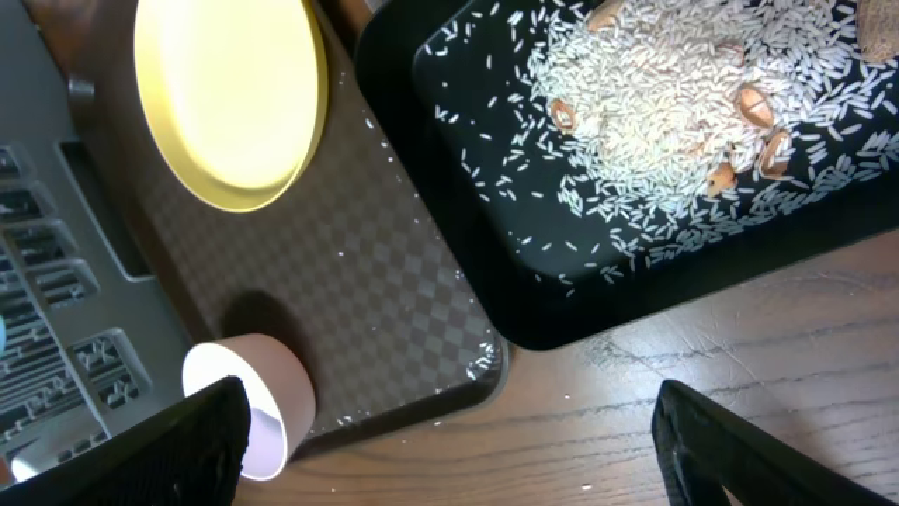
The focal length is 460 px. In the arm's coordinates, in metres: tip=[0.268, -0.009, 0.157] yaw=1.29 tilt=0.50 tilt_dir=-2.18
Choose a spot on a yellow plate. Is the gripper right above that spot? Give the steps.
Yellow plate: at (229, 54)
Where the gripper would land: (592, 242)
Error right in the picture ≈ -0.258 m
Error up in the picture ≈ 0.107 m
Picture right, in the arm's axes = (cos(yaw), sin(yaw)) = (cos(1.29), sin(1.29)) = (0.277, 0.961)
Picture up, in the arm's axes = (-sin(yaw), cos(yaw)) = (-0.961, 0.277)
Move = error right × picture right + error up × picture up = -0.258 × (0.277, 0.961) + 0.107 × (-0.961, 0.277) = (-0.174, -0.218) m
Goal = tip + move = (0.268, -0.009) + (-0.174, -0.218) = (0.094, -0.227) m
Length of the move = √((-0.174)² + (-0.218)²) = 0.279 m
Lined up (within 0.02 m)? 0.279 ≥ 0.02, so no
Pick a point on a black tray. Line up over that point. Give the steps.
Black tray: at (544, 318)
Where the gripper would land: (592, 242)
Error right in the picture ≈ -0.020 m
Error up in the picture ≈ -0.044 m
Picture right, in the arm's axes = (cos(yaw), sin(yaw)) = (cos(1.29), sin(1.29)) = (0.277, 0.961)
Picture up, in the arm's axes = (-sin(yaw), cos(yaw)) = (-0.961, 0.277)
Move = error right × picture right + error up × picture up = -0.020 × (0.277, 0.961) + (-0.044) × (-0.961, 0.277) = (0.037, -0.031) m
Goal = tip + move = (0.268, -0.009) + (0.037, -0.031) = (0.305, -0.040) m
Length of the move = √(0.037² + (-0.031)²) = 0.048 m
Lined up already (within 0.02 m)? 0.048 ≥ 0.02, so no
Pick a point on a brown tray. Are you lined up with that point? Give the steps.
Brown tray: at (323, 271)
Where the gripper would land: (592, 242)
Error right in the picture ≈ -0.188 m
Error up in the picture ≈ -0.046 m
Picture right, in the arm's axes = (cos(yaw), sin(yaw)) = (cos(1.29), sin(1.29)) = (0.277, 0.961)
Picture up, in the arm's axes = (-sin(yaw), cos(yaw)) = (-0.961, 0.277)
Move = error right × picture right + error up × picture up = -0.188 × (0.277, 0.961) + (-0.046) × (-0.961, 0.277) = (-0.008, -0.193) m
Goal = tip + move = (0.268, -0.009) + (-0.008, -0.193) = (0.260, -0.202) m
Length of the move = √((-0.008)² + (-0.193)²) = 0.193 m
Lined up (within 0.02 m)? 0.193 ≥ 0.02, so no
